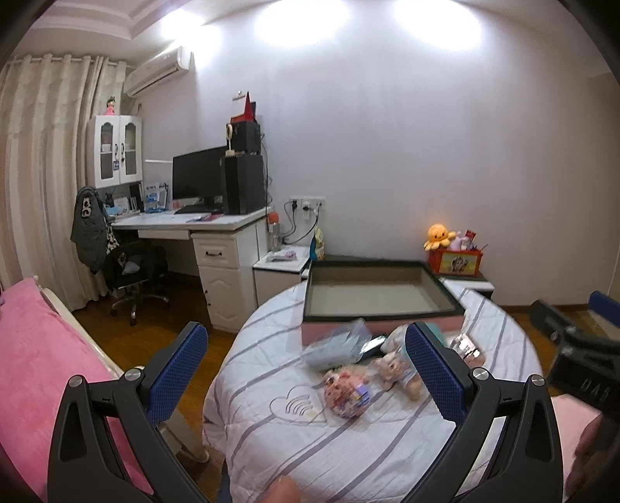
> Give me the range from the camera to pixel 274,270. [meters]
1.37
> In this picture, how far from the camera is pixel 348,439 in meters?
0.20
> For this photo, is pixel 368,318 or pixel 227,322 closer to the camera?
pixel 368,318
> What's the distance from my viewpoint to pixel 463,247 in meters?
1.27
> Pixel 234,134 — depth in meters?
1.27
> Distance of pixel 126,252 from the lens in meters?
1.40
